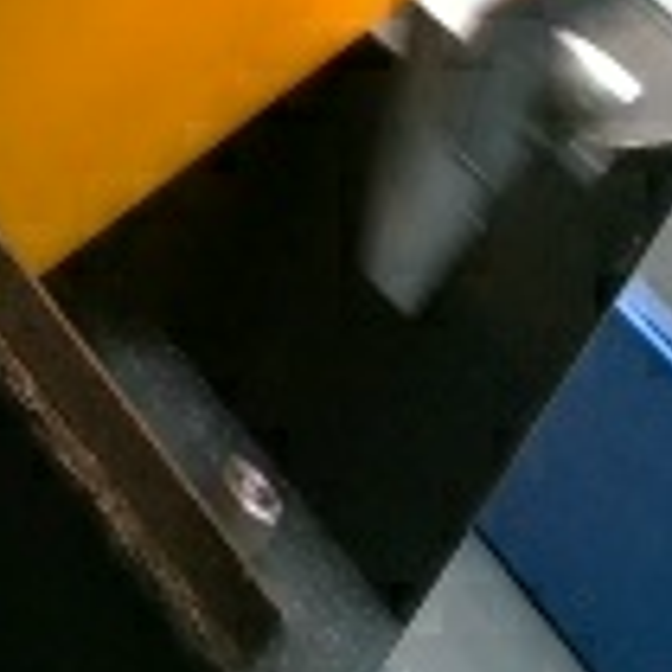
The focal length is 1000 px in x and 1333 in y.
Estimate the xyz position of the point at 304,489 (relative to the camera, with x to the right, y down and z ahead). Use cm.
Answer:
(-0.5, 1.8, 16.1)

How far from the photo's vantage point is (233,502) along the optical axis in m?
0.13

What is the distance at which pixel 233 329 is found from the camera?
163 millimetres

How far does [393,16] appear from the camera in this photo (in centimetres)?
15.8

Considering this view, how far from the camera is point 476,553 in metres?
0.23

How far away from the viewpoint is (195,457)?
0.475 ft

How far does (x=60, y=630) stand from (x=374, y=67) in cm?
9.7

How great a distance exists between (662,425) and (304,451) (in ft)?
0.32

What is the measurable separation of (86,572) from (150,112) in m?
0.06

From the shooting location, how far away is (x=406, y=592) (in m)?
0.16

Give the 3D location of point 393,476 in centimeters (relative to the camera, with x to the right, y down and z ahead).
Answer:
(0.8, 1.6, 15.6)

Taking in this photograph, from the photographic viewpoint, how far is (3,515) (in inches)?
2.85

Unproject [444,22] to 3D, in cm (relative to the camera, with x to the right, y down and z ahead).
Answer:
(1.1, -2.5, 10.6)

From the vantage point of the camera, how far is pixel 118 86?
0.10 metres

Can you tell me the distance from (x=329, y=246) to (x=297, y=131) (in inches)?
0.58

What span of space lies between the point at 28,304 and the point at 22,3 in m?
0.03

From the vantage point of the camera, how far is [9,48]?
0.275 ft
